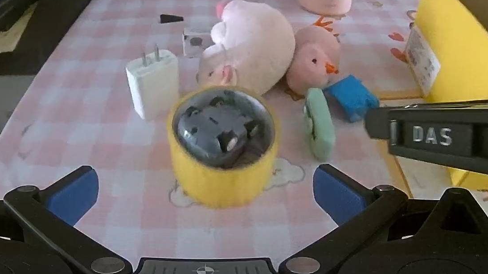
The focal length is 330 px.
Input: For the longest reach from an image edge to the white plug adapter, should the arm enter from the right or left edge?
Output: Right.
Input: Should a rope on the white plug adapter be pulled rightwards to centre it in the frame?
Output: Yes.
